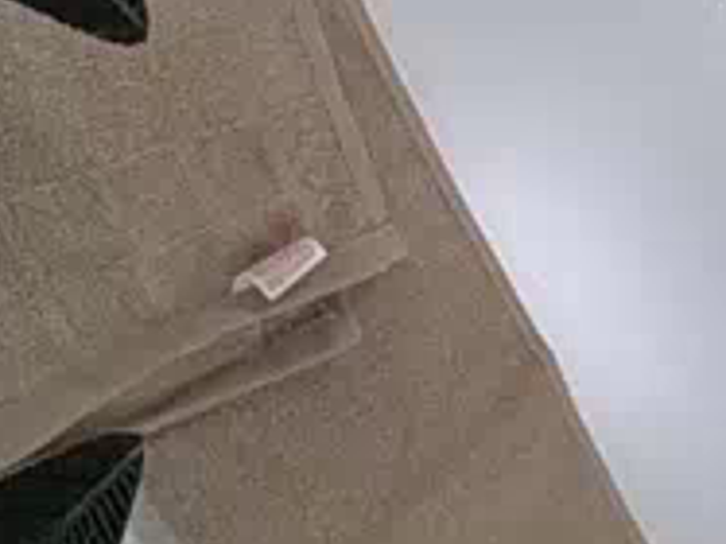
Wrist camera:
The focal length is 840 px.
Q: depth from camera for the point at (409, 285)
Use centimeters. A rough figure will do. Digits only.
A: 35
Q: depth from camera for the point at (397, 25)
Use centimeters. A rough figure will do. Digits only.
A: 35
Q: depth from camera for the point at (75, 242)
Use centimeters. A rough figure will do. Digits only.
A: 27
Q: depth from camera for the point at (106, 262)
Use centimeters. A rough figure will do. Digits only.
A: 28
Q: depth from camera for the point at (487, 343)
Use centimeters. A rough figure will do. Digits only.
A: 37
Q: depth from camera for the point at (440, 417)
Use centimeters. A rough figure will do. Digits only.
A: 36
